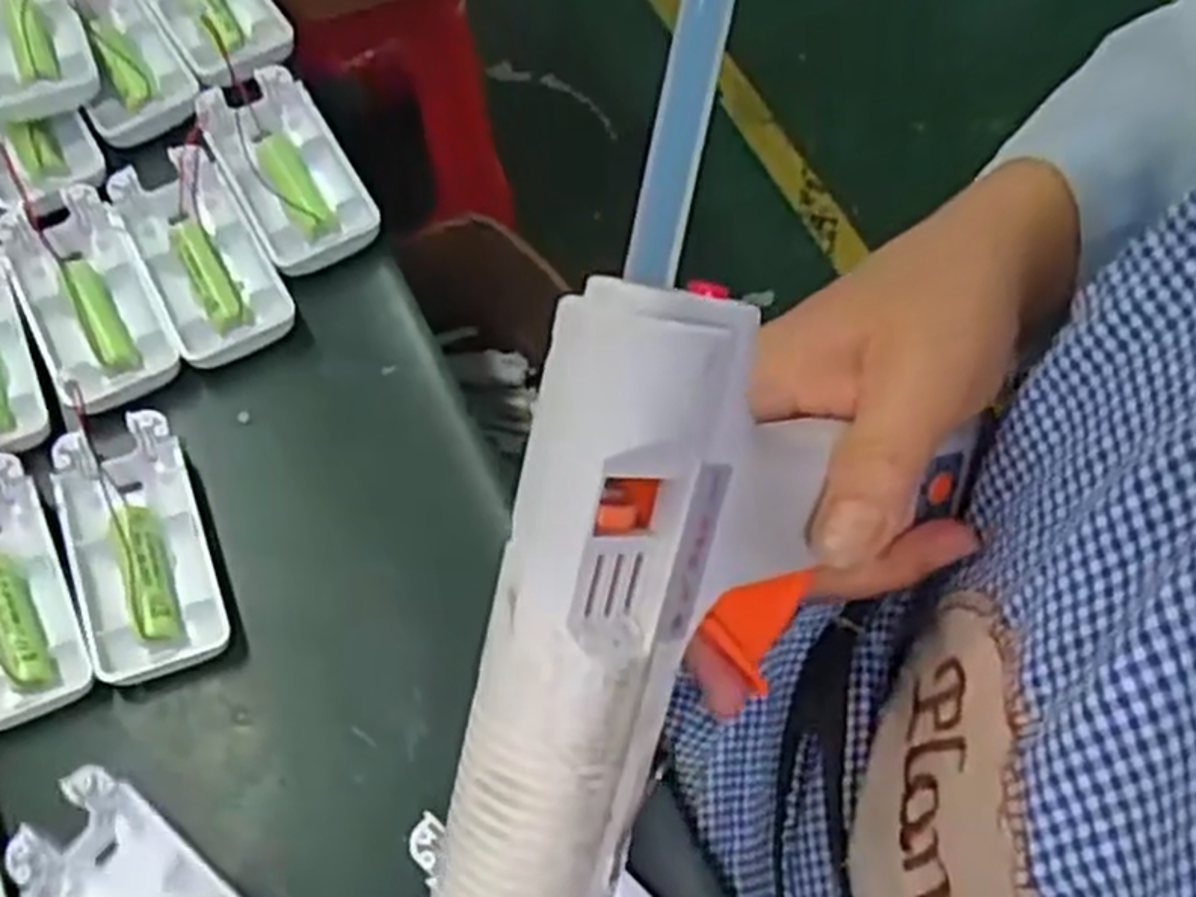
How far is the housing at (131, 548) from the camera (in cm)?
37.2
